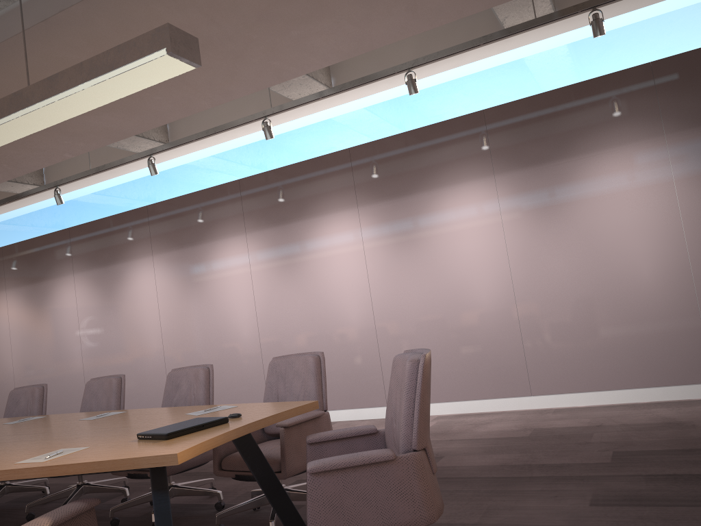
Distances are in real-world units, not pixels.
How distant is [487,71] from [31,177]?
6731 millimetres

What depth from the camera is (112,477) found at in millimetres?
5586

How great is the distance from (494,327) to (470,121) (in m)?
2.13

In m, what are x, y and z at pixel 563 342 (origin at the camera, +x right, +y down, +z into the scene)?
(2.04, 0.76, 5.82)

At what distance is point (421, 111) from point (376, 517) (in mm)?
5368

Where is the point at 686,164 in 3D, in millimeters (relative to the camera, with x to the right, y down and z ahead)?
(2980, -872, 5388)

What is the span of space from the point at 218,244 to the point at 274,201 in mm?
980

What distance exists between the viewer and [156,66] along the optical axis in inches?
110

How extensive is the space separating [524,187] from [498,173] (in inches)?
12.0

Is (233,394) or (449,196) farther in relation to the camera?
(233,394)

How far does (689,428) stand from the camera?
4370 mm

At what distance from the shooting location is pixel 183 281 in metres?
7.93

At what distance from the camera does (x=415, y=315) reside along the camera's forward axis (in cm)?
650

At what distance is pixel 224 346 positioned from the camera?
7.62 m

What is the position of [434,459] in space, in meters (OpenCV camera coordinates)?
(0.33, 0.78, 2.42)

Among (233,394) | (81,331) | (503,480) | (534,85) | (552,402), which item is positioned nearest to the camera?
(503,480)

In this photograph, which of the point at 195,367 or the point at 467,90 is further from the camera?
the point at 467,90

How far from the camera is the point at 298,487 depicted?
373 centimetres

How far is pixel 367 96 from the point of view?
7155 millimetres

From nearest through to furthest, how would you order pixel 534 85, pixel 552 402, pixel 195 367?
pixel 195 367
pixel 552 402
pixel 534 85

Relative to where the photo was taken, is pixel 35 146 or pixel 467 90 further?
pixel 467 90

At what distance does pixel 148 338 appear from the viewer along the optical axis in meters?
8.19

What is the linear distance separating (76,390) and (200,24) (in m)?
6.70
